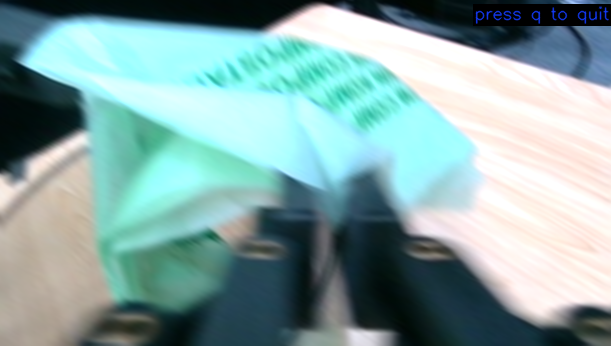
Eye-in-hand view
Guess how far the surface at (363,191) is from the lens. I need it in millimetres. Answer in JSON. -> {"value_mm": 93}
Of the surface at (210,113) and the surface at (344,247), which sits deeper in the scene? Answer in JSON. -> {"value": "surface at (210,113)"}
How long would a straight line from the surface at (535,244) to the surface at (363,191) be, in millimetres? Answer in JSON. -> {"value_mm": 268}
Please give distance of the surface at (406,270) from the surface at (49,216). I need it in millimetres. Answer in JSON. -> {"value_mm": 201}
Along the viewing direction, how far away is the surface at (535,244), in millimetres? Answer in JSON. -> {"value_mm": 307}
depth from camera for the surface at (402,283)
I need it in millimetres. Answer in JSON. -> {"value_mm": 67}
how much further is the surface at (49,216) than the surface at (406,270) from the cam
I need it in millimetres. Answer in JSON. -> {"value_mm": 134}
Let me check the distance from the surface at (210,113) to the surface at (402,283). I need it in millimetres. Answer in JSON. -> {"value_mm": 63}
